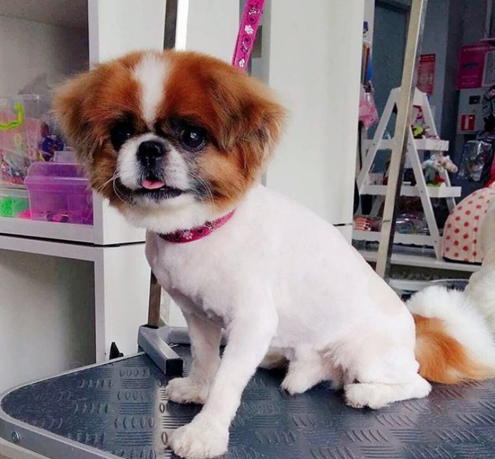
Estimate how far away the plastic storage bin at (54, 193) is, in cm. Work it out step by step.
Edge pixels: (27, 191), (92, 191)
Actual size ≈ 12.3 cm
Size in pixels = 92 − 27 = 65 px
Focal length ≈ 580 px
Distance from the camera = focal length × actual size ÷ size in pixels = 580 × 12.3 ÷ 65 = 109.8 cm
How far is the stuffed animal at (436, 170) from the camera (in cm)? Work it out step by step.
Edge pixels: (426, 183), (455, 164)
Actual size ≈ 11.2 cm
Size in pixels = √((455 − 426)² + (183 − 164)²) = 35 px
Distance from the camera = focal length × actual size ÷ size in pixels = 580 × 11.2 ÷ 35 = 185.6 cm
